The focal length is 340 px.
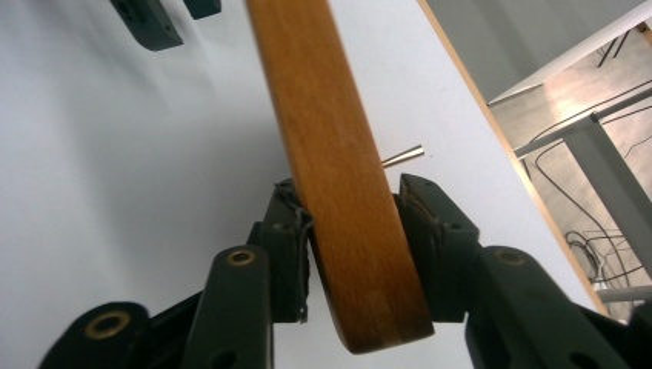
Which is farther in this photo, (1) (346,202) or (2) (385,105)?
(2) (385,105)

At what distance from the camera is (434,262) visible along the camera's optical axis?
7.8 centimetres

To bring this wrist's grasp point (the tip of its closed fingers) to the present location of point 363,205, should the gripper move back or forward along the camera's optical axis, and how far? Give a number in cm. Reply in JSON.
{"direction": "back", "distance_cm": 2.8}

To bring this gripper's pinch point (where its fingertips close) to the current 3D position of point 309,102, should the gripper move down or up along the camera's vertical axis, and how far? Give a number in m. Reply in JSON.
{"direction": "up", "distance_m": 0.028}

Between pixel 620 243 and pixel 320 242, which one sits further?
pixel 620 243

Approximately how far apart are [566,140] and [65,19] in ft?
5.902

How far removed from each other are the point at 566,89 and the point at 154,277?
307.7 centimetres

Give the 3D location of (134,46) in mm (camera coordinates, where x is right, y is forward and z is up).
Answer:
(-122, 211, 87)

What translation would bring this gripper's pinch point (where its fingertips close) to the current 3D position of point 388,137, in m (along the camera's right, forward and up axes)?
(0.048, 0.188, 0.048)

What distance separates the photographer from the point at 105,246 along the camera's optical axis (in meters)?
0.167

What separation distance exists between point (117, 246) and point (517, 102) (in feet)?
7.420

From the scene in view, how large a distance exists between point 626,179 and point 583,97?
1.638m

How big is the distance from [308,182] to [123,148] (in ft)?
0.496

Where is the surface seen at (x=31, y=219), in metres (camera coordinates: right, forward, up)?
(-0.138, 0.156, -0.016)

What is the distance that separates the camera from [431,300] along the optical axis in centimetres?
8.1

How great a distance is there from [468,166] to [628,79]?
4510 mm

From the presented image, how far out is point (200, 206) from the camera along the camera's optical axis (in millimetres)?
198

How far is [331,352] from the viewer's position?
203 mm

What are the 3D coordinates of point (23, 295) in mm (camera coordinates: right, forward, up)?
(-132, 145, -49)

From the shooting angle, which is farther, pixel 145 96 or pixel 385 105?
pixel 385 105

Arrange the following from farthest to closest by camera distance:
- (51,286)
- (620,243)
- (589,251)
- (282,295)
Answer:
(620,243), (589,251), (51,286), (282,295)

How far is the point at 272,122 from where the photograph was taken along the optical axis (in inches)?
9.70

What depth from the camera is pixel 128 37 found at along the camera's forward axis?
8.32 inches

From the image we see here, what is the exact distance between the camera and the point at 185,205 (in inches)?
7.63

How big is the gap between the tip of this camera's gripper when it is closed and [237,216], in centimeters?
11.5

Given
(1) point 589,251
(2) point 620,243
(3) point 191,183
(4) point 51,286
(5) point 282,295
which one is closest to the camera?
(5) point 282,295

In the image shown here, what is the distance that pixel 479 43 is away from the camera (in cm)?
158.6
